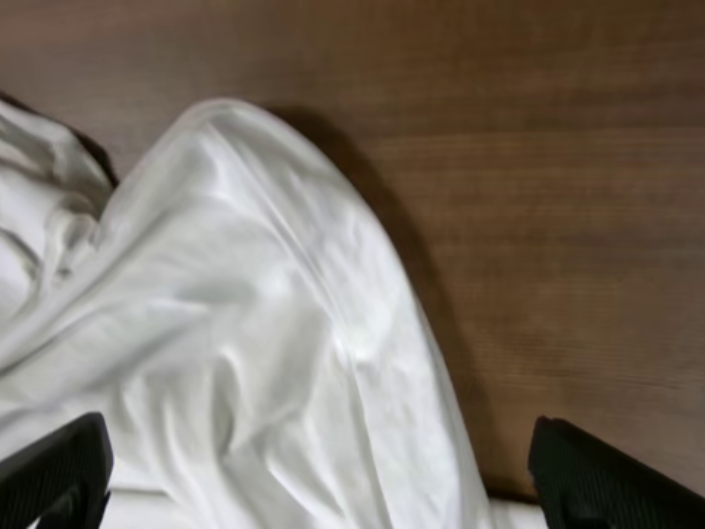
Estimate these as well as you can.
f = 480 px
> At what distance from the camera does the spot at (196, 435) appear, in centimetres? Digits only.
20.1
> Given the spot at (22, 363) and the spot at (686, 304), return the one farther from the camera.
spot at (22, 363)
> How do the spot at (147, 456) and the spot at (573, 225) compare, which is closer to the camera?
spot at (573, 225)
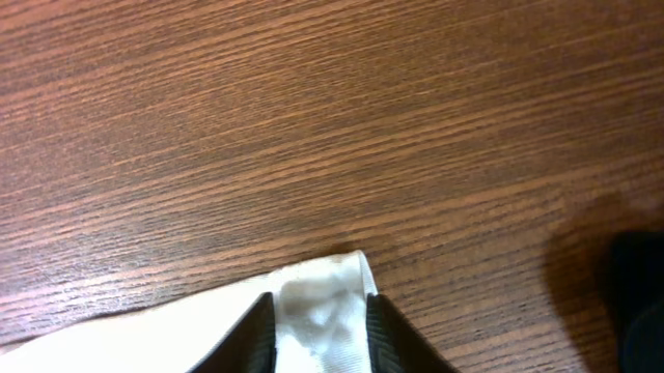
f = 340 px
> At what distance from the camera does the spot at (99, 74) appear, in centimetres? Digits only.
12.0
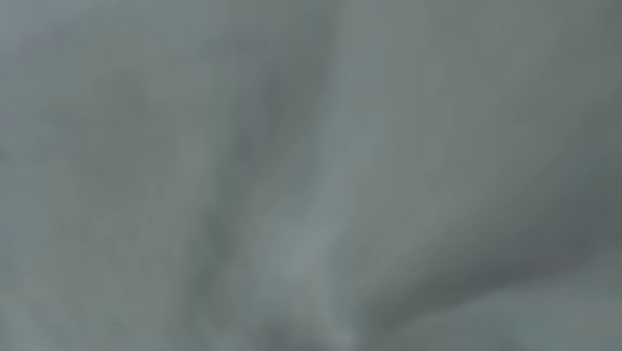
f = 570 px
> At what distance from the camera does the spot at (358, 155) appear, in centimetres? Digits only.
10.0
